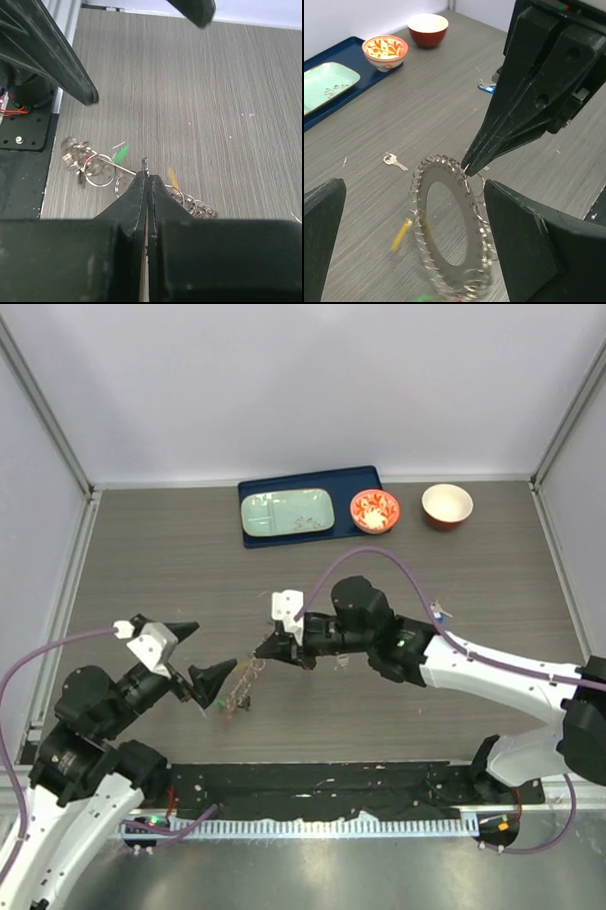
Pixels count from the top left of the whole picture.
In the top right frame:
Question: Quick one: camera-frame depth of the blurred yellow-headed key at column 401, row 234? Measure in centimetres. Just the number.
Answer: 38.3

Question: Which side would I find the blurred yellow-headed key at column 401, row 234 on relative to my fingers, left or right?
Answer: left

